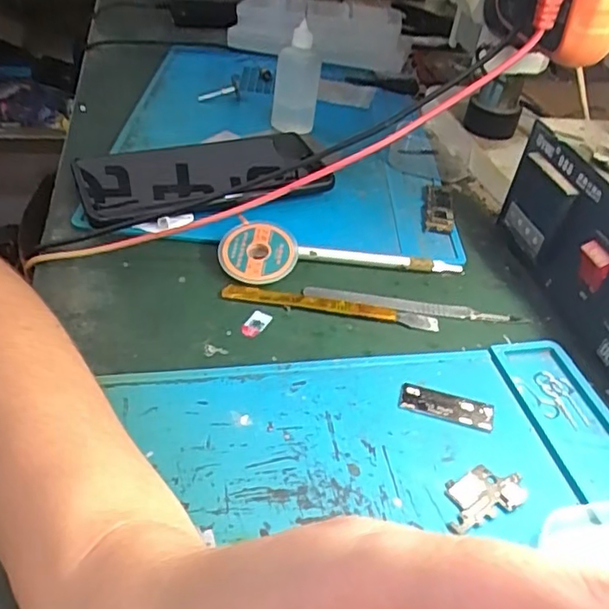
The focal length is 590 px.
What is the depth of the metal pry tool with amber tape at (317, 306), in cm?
32.7
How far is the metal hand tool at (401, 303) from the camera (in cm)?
33.4
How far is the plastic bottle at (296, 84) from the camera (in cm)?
45.0
